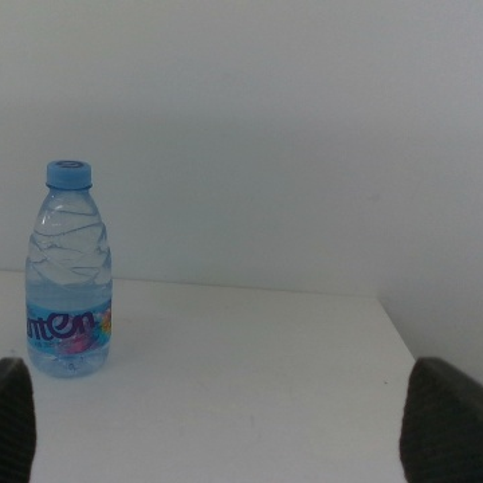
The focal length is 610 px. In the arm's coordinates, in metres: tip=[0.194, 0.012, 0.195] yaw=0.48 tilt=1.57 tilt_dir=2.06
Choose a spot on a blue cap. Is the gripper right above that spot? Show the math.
Blue cap: pixel (70, 173)
Spot straight below the gripper: below the picture
Error right in the picture ≈ -0.089 m
Error up in the picture ≈ 0.320 m
Picture right, in the arm's axes = (cos(yaw), sin(yaw)) = (cos(0.48), sin(0.48)) = (0.887, 0.462)
Picture up, in the arm's axes = (-sin(yaw), cos(yaw)) = (-0.462, 0.887)
Move = error right × picture right + error up × picture up = -0.089 × (0.887, 0.462) + 0.320 × (-0.462, 0.887) = (-0.227, 0.243) m
New position = tip + move = (0.194, 0.012) + (-0.227, 0.243) = (-0.033, 0.255) m
Length of the move = √((-0.227)² + 0.243²) = 0.333 m
Lined up (within 0.02 m)? 0.333 ≥ 0.02, so no
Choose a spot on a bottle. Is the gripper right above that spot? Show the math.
Bottle: pixel (70, 283)
Spot straight below the gripper: below the picture
Error right in the picture ≈ -0.083 m
Error up in the picture ≈ 0.307 m
Picture right, in the arm's axes = (cos(yaw), sin(yaw)) = (cos(0.48), sin(0.48)) = (0.887, 0.462)
Picture up, in the arm's axes = (-sin(yaw), cos(yaw)) = (-0.462, 0.887)
Move = error right × picture right + error up × picture up = -0.083 × (0.887, 0.462) + 0.307 × (-0.462, 0.887) = (-0.215, 0.234) m
New position = tip + move = (0.194, 0.012) + (-0.215, 0.234) = (-0.021, 0.246) m
Length of the move = √((-0.215)² + 0.234²) = 0.318 m
Lined up (within 0.02 m)? 0.318 ≥ 0.02, so no
